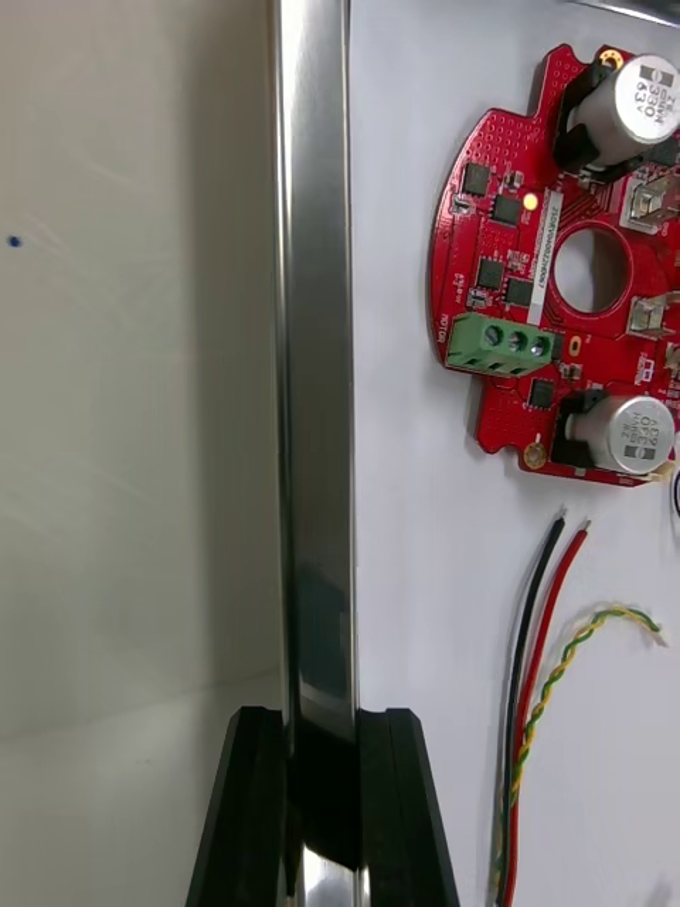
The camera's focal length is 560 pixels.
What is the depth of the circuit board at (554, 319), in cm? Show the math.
Physical span ≈ 11.8 cm
Endpoints: (554, 50), (554, 475)
Apparent span = 475 − 50 = 425 px
Depth = focal length × physical span / apparent span = 560 × 11.8 / 425 = 15.5 cm
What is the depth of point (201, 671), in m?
0.153
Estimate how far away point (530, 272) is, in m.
0.155
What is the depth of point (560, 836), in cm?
18.8
